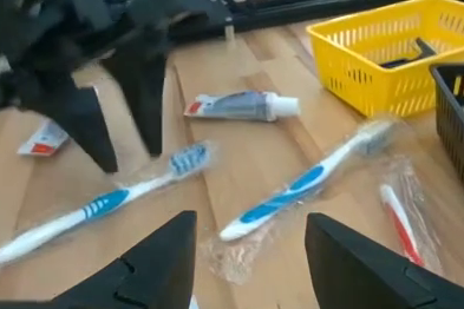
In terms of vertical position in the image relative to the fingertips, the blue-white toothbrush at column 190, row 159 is further up.
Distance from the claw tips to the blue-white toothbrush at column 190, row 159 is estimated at 18 centimetres.
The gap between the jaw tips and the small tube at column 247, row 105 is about 23 centimetres.
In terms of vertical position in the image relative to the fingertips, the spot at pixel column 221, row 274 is further down.
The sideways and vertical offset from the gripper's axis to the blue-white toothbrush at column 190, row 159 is 3 centimetres left and 4 centimetres down.
